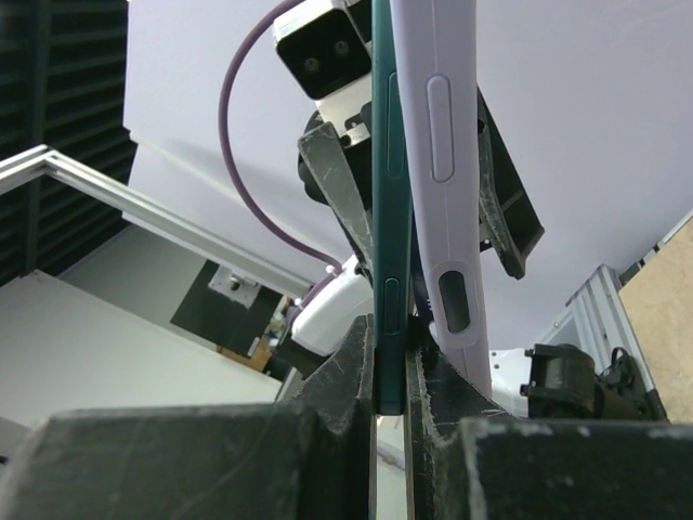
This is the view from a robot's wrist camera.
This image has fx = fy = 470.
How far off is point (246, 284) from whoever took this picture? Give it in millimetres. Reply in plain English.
Depth: 1275 mm.

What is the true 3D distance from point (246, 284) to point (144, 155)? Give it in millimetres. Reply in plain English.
Approximately 409 mm.

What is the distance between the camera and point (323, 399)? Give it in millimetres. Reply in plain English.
Around 82 mm.

